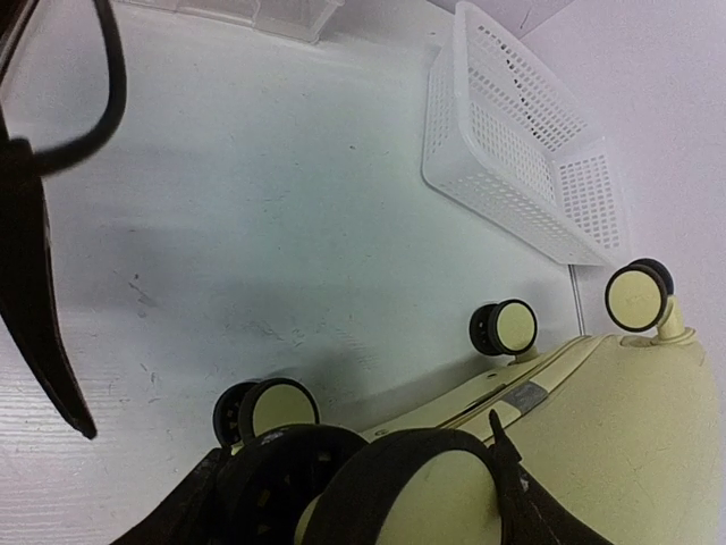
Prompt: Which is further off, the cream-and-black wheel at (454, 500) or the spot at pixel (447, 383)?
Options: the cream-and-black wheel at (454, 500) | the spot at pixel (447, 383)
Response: the spot at pixel (447, 383)

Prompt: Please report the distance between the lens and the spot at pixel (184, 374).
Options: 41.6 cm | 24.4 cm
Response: 24.4 cm

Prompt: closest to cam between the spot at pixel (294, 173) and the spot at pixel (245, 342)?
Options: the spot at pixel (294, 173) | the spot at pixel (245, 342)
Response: the spot at pixel (245, 342)

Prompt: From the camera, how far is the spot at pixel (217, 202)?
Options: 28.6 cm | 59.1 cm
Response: 28.6 cm

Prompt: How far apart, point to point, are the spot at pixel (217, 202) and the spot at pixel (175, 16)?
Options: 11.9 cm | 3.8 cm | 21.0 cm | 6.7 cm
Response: 21.0 cm

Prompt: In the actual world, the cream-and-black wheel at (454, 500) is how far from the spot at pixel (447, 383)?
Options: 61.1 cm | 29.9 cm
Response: 29.9 cm

